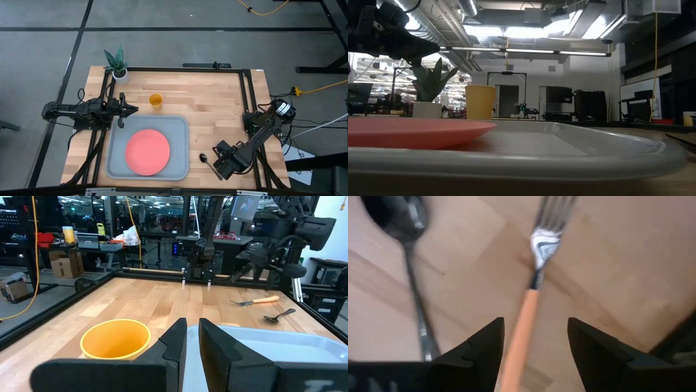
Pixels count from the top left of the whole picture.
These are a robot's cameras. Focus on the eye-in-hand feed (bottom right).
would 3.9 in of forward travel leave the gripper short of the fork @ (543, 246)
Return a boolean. false
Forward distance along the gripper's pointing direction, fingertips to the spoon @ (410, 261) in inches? Moving straight along its axis, the tool tip reaches the level of the spoon @ (410, 261) after 1.6 in.
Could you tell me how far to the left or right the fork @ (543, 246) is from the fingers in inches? The arm's lateral step to align the jaws with the fork @ (543, 246) is 0.3 in to the right.
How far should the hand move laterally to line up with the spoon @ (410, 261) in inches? The left/right gap between the gripper fingers and the spoon @ (410, 261) measures 3.8 in to the left.
